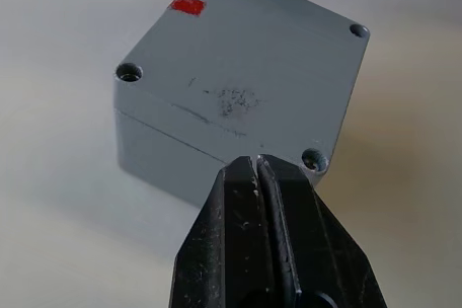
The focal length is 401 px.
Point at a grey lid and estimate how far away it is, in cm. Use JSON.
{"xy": [247, 47], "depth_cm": 14.1}
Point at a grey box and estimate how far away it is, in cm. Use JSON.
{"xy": [158, 154], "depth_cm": 14.2}
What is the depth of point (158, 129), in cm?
13.1
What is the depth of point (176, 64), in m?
0.13
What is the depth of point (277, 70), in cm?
13.8
